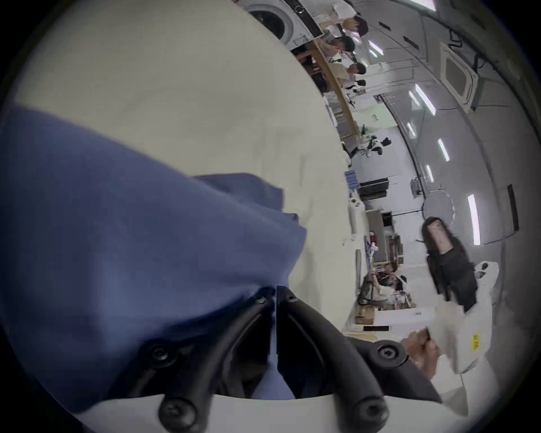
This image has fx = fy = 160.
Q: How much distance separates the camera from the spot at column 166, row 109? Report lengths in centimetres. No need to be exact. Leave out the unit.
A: 7
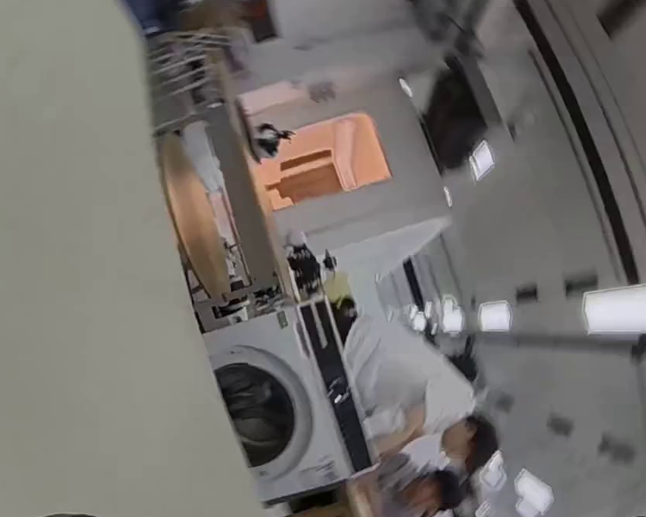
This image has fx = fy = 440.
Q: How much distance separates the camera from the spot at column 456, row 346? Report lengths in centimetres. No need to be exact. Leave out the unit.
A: 753
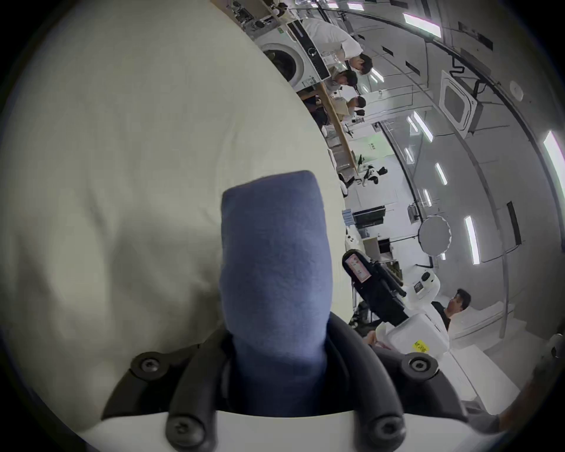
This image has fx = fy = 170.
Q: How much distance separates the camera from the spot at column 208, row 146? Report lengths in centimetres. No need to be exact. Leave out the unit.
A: 15
